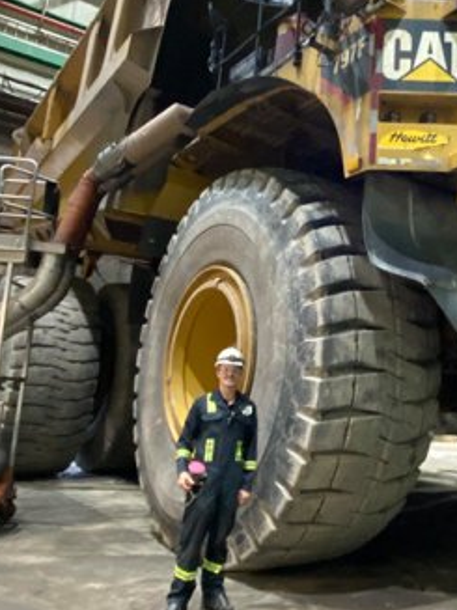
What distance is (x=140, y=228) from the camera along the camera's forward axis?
638 centimetres

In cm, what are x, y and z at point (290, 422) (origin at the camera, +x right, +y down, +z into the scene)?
(28, 51, 296)

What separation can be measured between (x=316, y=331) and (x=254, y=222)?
85cm

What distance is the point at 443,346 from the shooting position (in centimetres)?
353

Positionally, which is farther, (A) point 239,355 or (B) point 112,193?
(B) point 112,193

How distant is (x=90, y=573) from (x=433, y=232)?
2348 millimetres

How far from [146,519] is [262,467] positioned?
7.07ft

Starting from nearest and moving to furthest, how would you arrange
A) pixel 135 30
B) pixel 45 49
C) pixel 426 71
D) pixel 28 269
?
pixel 426 71 → pixel 135 30 → pixel 28 269 → pixel 45 49

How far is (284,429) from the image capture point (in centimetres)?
299

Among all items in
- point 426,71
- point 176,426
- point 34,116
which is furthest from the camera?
point 34,116

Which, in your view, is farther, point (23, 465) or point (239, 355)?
point (23, 465)

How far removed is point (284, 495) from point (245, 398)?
48 centimetres

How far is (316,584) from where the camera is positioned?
3.25 metres

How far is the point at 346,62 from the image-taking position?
10.1 feet

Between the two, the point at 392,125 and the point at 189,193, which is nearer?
the point at 392,125

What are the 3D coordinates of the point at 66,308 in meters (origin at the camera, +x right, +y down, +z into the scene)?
(-1.51, 0.02, 6.92)

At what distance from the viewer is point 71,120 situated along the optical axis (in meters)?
6.47

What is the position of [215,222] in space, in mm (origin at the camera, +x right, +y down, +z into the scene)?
(-54, -469, 3899)

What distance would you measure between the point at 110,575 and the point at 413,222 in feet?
7.34

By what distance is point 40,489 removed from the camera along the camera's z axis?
251 inches

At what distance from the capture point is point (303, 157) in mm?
4623

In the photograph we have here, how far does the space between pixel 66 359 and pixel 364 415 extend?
4205mm

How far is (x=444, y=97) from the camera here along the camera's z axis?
111 inches
